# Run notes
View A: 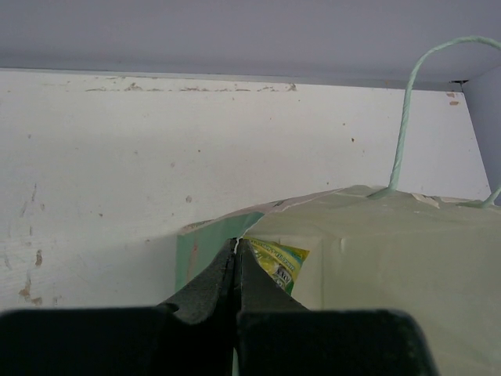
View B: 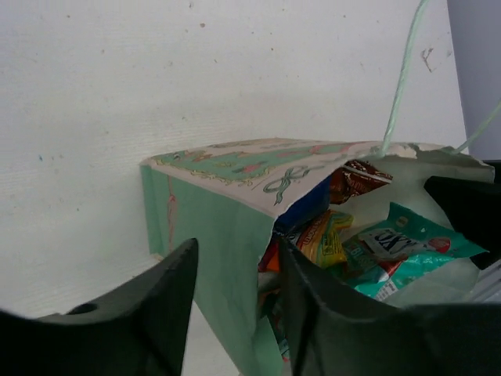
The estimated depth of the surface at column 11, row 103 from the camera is 30 centimetres.
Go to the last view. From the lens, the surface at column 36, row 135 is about 31 centimetres away.
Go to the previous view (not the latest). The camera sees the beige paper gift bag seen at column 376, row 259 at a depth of 32 centimetres.
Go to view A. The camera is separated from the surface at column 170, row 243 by 35 centimetres.
